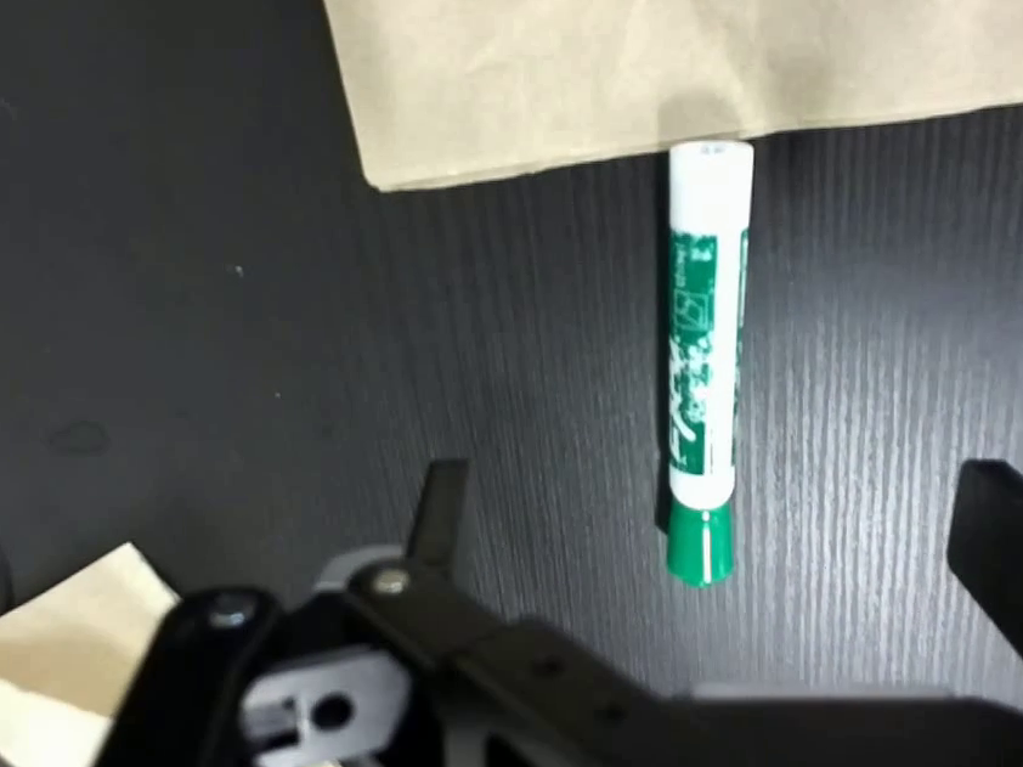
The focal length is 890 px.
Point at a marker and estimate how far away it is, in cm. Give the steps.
Position in the image: (708, 353)
Edge pixels: (666, 364), (737, 365)
Size in the image = √((737 − 666)² + (365 − 364)²) = 71 px
True size ≈ 1.7 cm
Distance = focal length × true size / size in the image = 890 × 1.7 / 71 = 21.3 cm
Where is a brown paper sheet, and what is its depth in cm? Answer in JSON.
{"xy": [705, 49], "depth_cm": 19.3}
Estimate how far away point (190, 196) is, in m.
0.220
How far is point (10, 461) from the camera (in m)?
0.262
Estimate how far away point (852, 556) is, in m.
0.251
